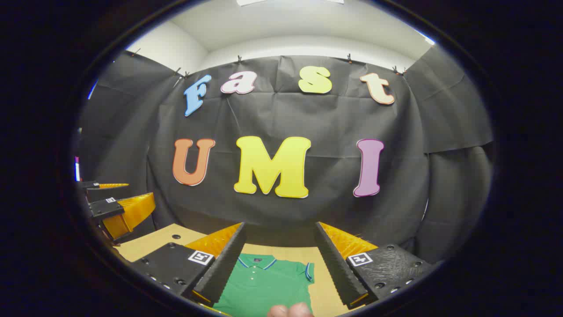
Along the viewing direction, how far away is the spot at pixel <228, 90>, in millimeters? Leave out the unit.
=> 724
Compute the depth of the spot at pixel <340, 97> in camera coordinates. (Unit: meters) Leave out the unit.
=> 0.656
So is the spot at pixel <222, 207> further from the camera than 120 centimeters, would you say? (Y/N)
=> N.
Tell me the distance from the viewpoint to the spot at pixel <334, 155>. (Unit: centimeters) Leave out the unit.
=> 60.5
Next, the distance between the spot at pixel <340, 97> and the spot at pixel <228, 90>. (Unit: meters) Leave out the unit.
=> 0.669
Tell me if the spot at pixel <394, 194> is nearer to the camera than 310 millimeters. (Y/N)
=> N.
